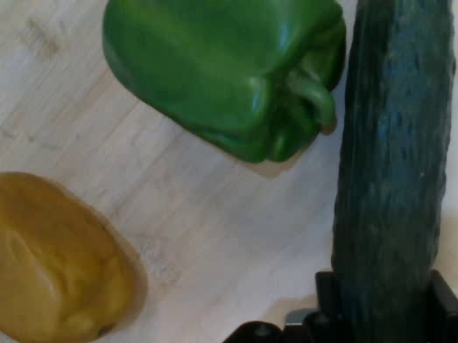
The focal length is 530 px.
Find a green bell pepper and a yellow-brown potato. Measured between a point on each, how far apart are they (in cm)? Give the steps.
Green bell pepper: pixel (229, 73), depth ~ 17.5 cm
Yellow-brown potato: pixel (57, 263), depth ~ 21.4 cm
Gap across the image ~ 9.8 cm
Depth gap = 21.4 - 17.5 = 3.9 cm
Total distance = sqrt(gap across the image**2 + depth gap**2) = sqrt(9.8**2 + 3.9**2) = 10.5 cm
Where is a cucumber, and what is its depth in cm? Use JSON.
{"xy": [394, 175], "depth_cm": 15.1}
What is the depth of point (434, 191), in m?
0.155
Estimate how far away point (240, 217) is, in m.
0.246
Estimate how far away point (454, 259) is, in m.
0.223
